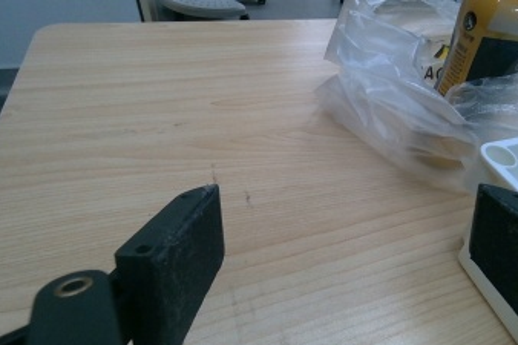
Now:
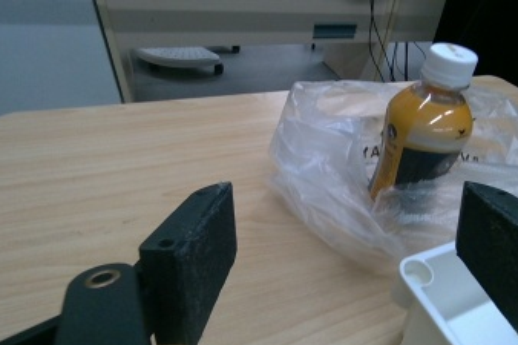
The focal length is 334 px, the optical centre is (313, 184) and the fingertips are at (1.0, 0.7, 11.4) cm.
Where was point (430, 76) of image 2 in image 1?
out of view
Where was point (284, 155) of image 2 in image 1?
[346, 53]
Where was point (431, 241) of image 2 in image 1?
[511, 132]
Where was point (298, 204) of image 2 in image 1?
[356, 108]
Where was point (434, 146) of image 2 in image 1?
out of view
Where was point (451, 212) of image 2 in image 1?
out of view
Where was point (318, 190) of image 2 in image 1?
[386, 82]
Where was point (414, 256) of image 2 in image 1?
[495, 143]
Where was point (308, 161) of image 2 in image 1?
[374, 56]
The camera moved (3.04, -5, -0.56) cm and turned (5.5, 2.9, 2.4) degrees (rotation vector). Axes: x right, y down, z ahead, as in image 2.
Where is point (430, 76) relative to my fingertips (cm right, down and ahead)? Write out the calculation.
Match in image 1: out of view, so can't triangulate
Depth by eye ~ 20.4 cm
Right of the camera = (x - centre x) * depth / focal length = (430 - 313) * 20.4 / 334 = 7.1 cm
Down from the camera = (y - centre y) * depth / focal length = (76 - 184) * 20.4 / 334 = -6.6 cm
Offset = (right, down, depth) - fingertips = (7.1, -6.6, 20.4) - (1.0, 0.7, 11.4) = (6.1, -7.3, 9.0) cm
If I closed now, would that point be between the fingertips? no
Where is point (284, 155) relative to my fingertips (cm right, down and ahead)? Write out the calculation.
Match in image 1: (346, 53)
Lens distortion: small
Corrected for the turn = (346, 53) rotated by (-5.5, -2.9, -2.4) degrees = (324, 88)
Disparity in y = 88 - 155 = -67 px
Pixels from centre = 88 - 184 = -96 px
Depth = (focal length * move down - pixels from centre * move ahead) / disparity = (334 * (-5) - (-96) * (-0.56)) / (-67) = (-1670 - 53.76) / (-67) = -1723.76 / (-67) = 25.7 cm
Right of the camera = (x - centre x) * depth / focal length = (284 - 313) * 25.7 / 334 = -2.2 cm
Down from the camera = (y - centre y) * depth / focal length = (155 - 184) * 25.7 / 334 = -2.2 cm
Offset = (right, down, depth) - fingertips = (-2.2, -2.2, 25.7) - (1.0, 0.7, 11.4) = (-3.2, -2.9, 14.3) cm
If I closed now, would that point be between the fingertips? no
